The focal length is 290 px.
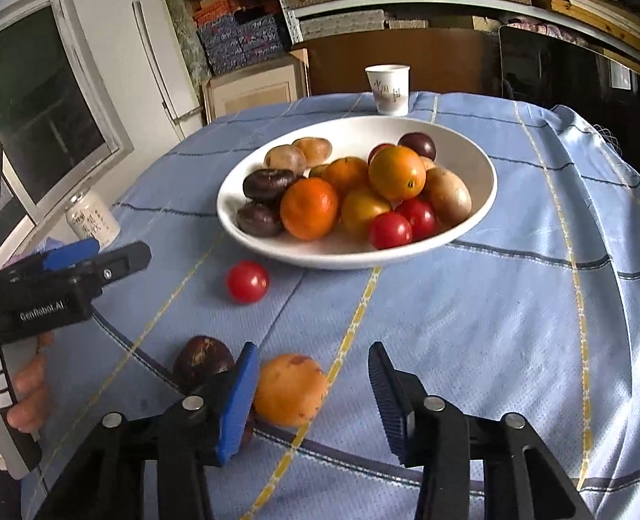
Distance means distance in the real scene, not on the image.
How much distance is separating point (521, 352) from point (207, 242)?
0.281m

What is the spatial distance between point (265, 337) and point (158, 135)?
1534 millimetres

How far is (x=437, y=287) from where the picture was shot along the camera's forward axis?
0.586 feet

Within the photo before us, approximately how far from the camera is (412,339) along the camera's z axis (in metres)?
0.158

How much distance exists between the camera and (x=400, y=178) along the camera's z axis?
0.543ft

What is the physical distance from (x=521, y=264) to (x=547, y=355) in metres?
0.075

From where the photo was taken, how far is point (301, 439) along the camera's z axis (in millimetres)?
128

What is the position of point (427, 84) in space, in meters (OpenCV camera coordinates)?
(0.462, -0.761, 0.996)

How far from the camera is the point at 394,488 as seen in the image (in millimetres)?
101

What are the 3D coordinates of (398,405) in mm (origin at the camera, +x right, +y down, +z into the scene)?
(25, 45, 78)

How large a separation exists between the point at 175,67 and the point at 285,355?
67.78 inches

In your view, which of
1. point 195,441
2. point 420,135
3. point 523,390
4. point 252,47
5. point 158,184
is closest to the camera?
point 195,441

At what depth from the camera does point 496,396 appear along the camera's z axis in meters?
0.119

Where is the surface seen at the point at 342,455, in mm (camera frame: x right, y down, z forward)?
(12, 98, 119)

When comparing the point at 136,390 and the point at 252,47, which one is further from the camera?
the point at 252,47

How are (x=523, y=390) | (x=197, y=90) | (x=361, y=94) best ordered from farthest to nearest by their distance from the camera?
(x=197, y=90) → (x=361, y=94) → (x=523, y=390)

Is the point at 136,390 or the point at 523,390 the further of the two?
the point at 136,390

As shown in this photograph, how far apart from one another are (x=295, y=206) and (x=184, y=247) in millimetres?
148

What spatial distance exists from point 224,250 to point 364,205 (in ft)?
0.455

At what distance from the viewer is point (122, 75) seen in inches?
36.57

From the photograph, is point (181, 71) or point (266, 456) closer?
point (266, 456)

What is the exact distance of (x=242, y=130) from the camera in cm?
53.1

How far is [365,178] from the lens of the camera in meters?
0.214
